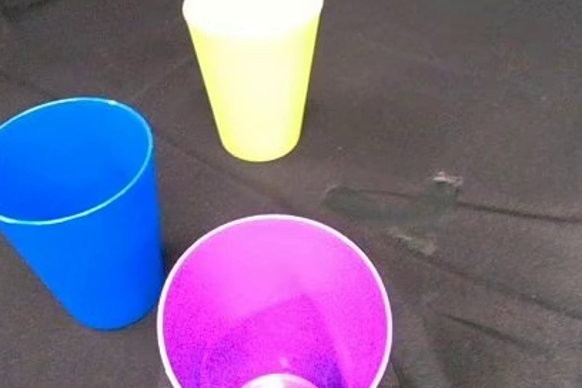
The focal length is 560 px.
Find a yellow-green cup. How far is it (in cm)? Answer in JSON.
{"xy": [251, 66], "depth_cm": 24.9}
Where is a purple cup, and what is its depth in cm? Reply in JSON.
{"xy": [276, 338], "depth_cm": 18.9}
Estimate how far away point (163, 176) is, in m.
0.300
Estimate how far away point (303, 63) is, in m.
0.260
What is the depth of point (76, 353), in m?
0.231
